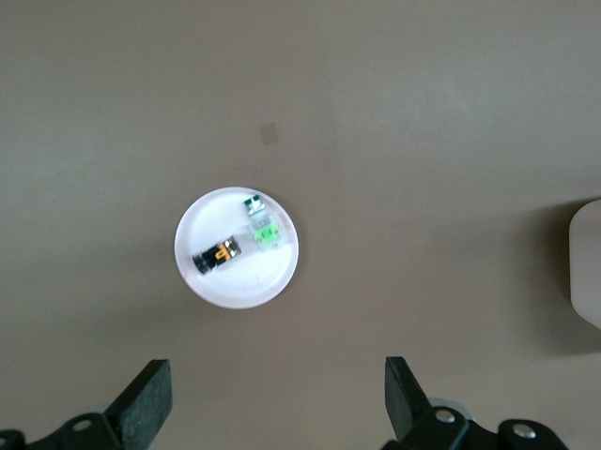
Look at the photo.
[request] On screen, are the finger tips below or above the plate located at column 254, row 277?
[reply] below
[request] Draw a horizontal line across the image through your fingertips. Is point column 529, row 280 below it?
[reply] no
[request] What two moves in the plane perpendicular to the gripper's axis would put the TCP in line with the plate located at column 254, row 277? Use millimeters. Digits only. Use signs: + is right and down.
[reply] (-68, 48)
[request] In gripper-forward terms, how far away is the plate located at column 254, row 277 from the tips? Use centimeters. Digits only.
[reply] 40.2
